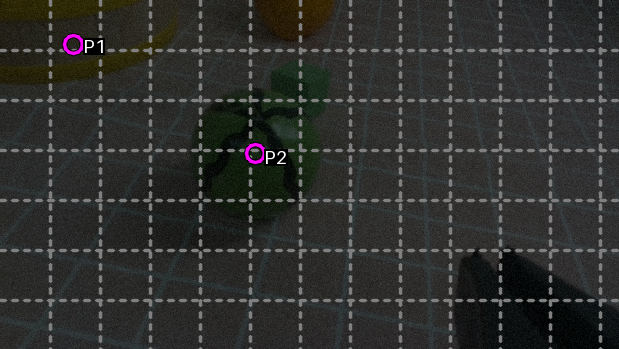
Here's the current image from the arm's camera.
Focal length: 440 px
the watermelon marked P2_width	7 cm
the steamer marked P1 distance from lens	35 cm
